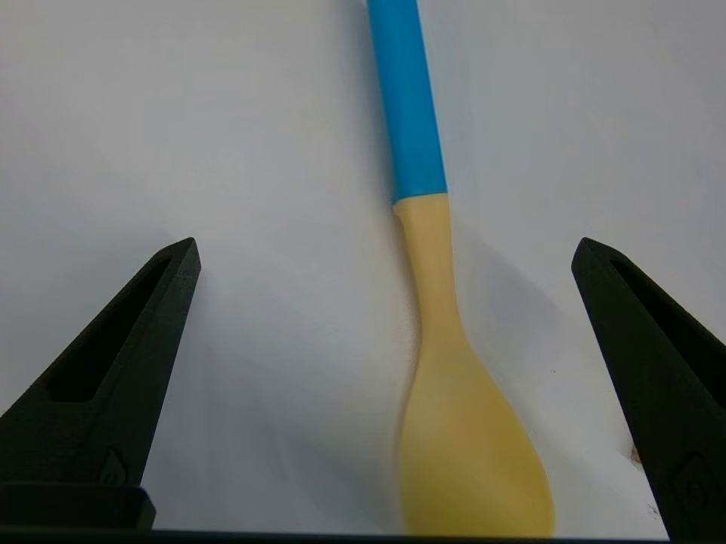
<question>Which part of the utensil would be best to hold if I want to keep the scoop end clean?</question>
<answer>The blue handle</answer>
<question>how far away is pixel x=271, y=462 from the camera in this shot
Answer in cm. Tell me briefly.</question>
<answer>About 13.7 centimeters.</answer>
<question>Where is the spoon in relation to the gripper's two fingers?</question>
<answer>Between them, on the white surface</answer>
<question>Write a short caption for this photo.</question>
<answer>A two-coloured utensil lies on a pale surface between two dark gripper fingers.</answer>
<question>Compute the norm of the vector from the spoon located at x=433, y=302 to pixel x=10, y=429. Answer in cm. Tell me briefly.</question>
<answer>Best guess: 10.8 centimeters.</answer>
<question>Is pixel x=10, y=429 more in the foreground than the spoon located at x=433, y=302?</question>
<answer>Yes.</answer>
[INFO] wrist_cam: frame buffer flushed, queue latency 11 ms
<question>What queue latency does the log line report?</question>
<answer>The log line reports a queue latency of 11 ms.</answer>
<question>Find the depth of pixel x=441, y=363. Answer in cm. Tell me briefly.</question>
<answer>It's roughly 14.5 centimeters from the lens.</answer>
